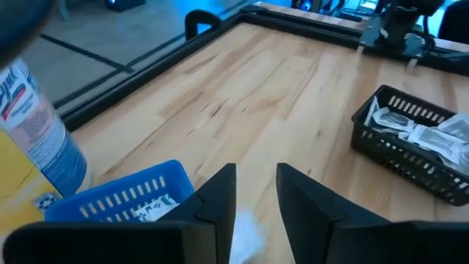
The lateral move that lines the hand up with the black tray at <411, 161> is 194 mm right.
